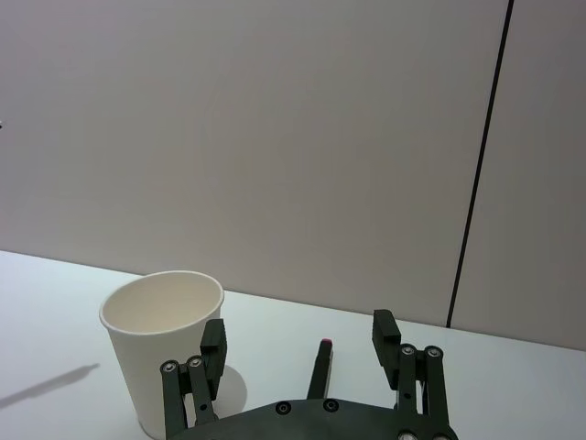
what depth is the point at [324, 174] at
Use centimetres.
about 40.3 centimetres
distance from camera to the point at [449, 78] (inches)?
about 13.1 inches
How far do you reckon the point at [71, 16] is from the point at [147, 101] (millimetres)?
about 129 millimetres
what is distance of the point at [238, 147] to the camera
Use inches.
about 16.6 inches
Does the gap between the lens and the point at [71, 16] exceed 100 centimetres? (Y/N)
N
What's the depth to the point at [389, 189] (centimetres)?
about 38.8 centimetres
